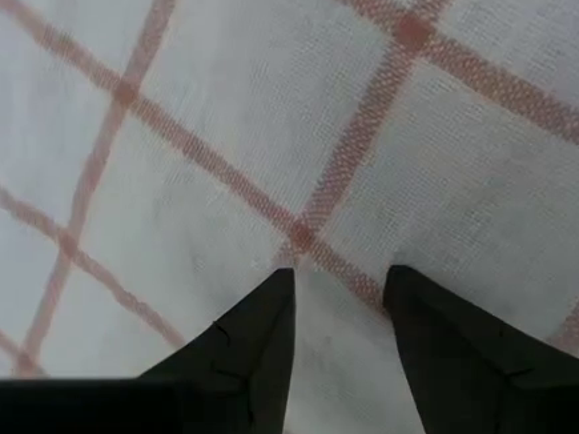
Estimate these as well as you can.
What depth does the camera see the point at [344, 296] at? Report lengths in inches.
Around 4.4 in.
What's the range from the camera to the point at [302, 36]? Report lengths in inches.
Around 3.9 in.
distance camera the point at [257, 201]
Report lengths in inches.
Around 4.5 in.
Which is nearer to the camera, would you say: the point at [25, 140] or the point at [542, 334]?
The point at [542, 334].
